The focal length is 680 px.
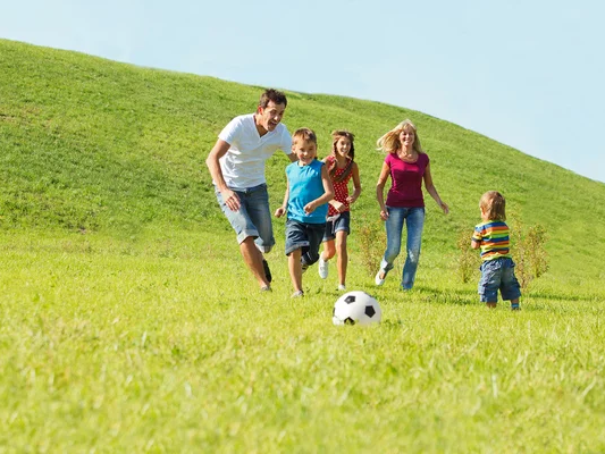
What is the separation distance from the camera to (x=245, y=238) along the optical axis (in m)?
8.77

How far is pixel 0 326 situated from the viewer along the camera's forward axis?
5221mm

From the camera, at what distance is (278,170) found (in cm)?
3359

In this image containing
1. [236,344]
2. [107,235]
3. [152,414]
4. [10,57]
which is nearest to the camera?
[152,414]

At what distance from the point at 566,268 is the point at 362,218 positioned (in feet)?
29.1

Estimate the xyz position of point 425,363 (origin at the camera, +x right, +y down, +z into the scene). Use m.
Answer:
(0.85, 0.95, 4.69)

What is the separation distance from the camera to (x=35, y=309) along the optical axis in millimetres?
6178

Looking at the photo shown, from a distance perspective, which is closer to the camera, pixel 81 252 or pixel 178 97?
pixel 81 252

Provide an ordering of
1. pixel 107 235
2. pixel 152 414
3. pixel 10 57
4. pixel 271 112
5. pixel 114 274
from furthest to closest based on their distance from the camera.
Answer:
pixel 10 57
pixel 107 235
pixel 114 274
pixel 271 112
pixel 152 414

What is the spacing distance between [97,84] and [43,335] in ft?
117

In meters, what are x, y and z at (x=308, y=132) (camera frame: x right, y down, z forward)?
(0.08, -1.27, 9.05)

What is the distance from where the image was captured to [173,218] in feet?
80.3

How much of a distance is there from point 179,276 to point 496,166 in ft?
125

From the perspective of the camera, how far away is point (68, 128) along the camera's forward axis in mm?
30524

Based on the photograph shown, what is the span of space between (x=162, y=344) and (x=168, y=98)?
37405 mm

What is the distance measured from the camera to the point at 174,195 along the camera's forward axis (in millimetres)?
26989

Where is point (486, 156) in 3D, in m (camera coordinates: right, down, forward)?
(13.45, -5.19, 49.52)

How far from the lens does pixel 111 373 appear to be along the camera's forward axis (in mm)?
3989

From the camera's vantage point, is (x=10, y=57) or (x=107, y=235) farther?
(x=10, y=57)

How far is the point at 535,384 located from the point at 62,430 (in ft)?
9.26

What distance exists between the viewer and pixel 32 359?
418 cm

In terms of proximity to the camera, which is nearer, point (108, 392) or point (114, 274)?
point (108, 392)

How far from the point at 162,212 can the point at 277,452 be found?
73.4ft
